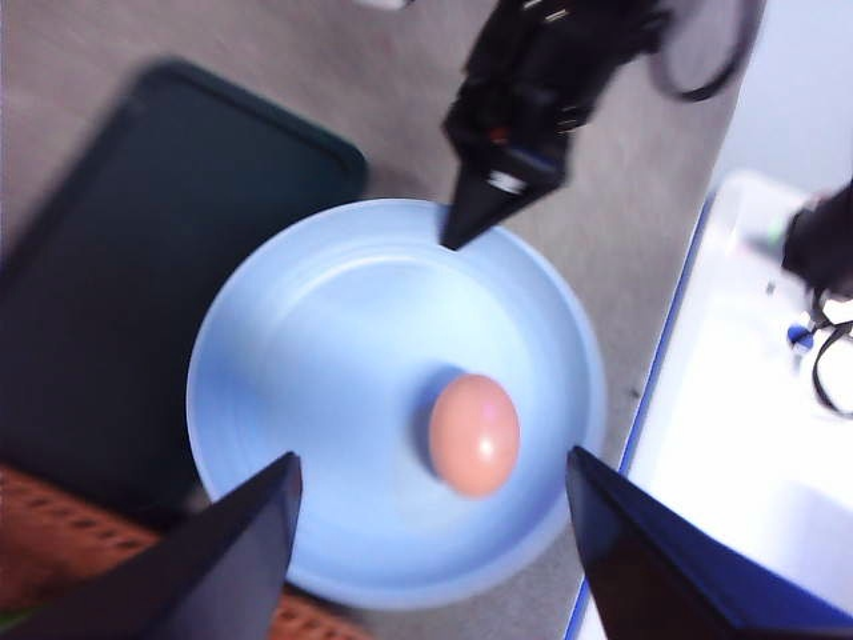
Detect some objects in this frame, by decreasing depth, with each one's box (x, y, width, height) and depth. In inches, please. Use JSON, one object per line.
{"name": "black tray", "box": [0, 60, 367, 467], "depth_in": 14.1}
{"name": "light blue plate", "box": [187, 200, 417, 409], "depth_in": 13.2}
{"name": "orange egg", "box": [429, 375, 91, 122], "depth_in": 11.0}
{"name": "brown woven basket", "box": [0, 465, 371, 175], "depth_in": 11.0}

